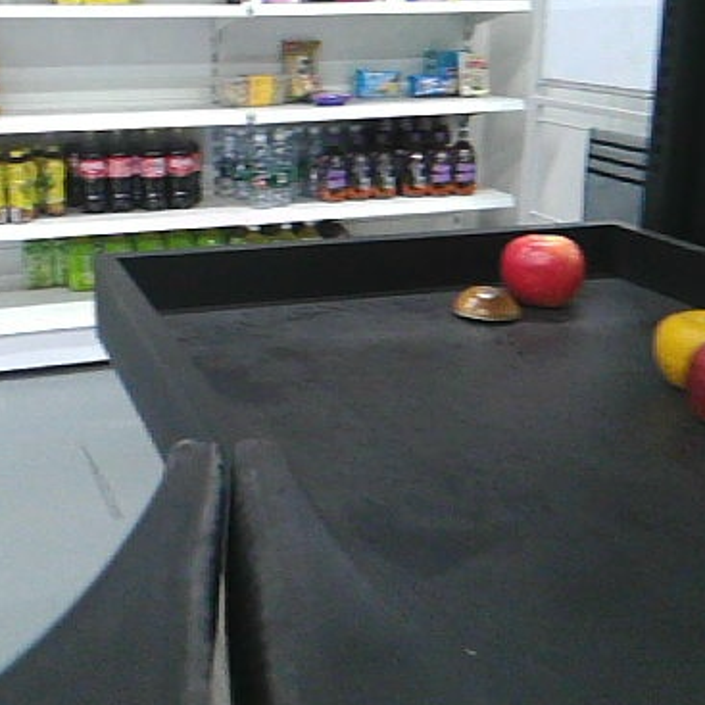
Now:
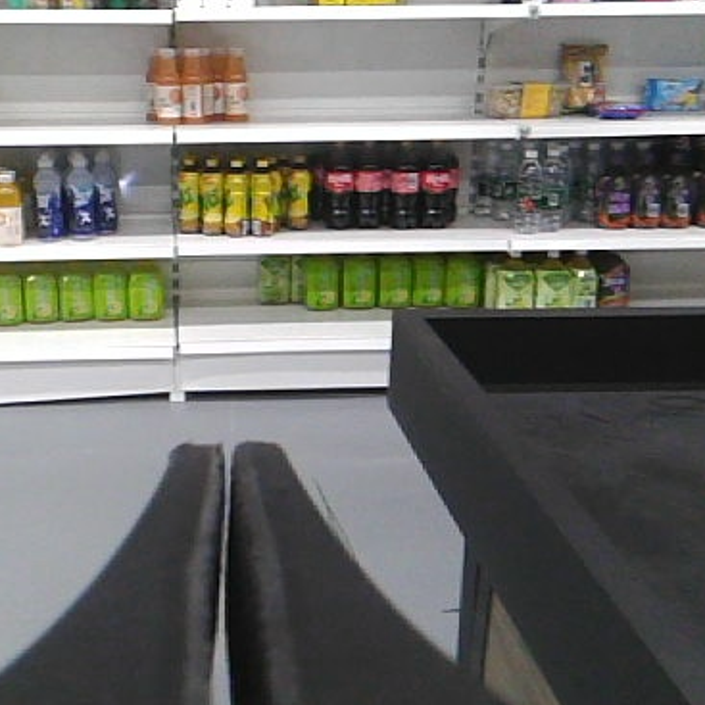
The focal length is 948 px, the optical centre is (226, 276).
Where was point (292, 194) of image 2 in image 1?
[48, 182]
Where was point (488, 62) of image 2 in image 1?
[220, 57]
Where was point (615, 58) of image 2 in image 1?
[328, 52]
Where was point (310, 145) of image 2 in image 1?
[61, 134]
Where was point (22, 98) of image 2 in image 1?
out of view
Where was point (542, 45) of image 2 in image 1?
[265, 41]
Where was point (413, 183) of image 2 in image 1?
[160, 168]
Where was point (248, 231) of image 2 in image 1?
[7, 219]
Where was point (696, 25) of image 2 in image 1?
[392, 23]
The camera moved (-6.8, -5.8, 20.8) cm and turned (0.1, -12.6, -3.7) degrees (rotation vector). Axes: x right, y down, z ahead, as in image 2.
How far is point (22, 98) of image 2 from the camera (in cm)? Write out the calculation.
Same point in image 1: out of view, so can't triangulate
Depth by eye: about 261.4 cm
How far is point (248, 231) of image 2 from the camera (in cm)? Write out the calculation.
Same point in image 1: (7, 219)
Lens distortion: small
With the camera's turn undone = (7, 219) rotated by (-0.1, 12.6, 3.7) degrees = (223, 215)
Disparity in x = 223 - 248 = -25 px
Pixels from centre = 223 - 226 = -3 px
Depth = (focal length * move right - pixels from centre * move ahead) / disparity = (948 * (-6.8) - (-3) * 20.8) / (-25) = (-6446.4 - (-62.4)) / (-25) = -6384 / (-25) = 255.4 cm
